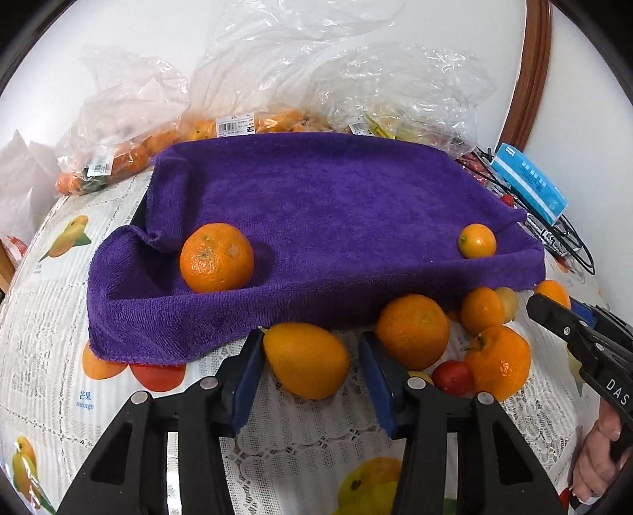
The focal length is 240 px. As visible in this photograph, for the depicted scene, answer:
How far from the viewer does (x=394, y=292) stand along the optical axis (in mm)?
117

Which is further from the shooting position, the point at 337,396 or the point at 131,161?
the point at 131,161

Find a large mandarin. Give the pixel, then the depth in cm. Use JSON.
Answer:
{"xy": [216, 258], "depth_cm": 11.4}

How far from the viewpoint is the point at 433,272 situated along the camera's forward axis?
0.118 m

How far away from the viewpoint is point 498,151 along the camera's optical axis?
28.6 cm

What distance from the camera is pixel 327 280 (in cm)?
10.9

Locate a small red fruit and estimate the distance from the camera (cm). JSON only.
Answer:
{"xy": [453, 377], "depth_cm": 9.8}

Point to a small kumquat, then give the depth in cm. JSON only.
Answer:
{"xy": [477, 241], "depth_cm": 15.9}

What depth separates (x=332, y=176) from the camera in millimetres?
236

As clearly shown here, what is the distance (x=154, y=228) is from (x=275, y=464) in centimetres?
16.1

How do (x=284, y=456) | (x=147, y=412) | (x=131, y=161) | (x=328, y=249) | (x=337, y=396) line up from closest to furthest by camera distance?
(x=147, y=412) < (x=284, y=456) < (x=337, y=396) < (x=328, y=249) < (x=131, y=161)

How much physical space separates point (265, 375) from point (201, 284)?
0.183 feet

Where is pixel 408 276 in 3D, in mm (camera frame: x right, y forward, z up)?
(49, 115, -1)

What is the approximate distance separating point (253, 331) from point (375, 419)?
2.91 inches

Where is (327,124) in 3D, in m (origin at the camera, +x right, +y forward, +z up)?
(0.020, 0.263, 0.188)

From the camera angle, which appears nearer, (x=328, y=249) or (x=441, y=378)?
(x=441, y=378)

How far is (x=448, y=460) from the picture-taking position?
3.34 inches

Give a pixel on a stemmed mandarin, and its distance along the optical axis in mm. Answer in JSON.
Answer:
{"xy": [499, 361], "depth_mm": 89}

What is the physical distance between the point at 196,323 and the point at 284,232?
98mm

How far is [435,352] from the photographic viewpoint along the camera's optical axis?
0.340ft

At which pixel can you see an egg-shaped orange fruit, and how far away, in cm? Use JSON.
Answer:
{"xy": [307, 359], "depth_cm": 9.6}

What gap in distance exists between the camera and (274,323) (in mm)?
109
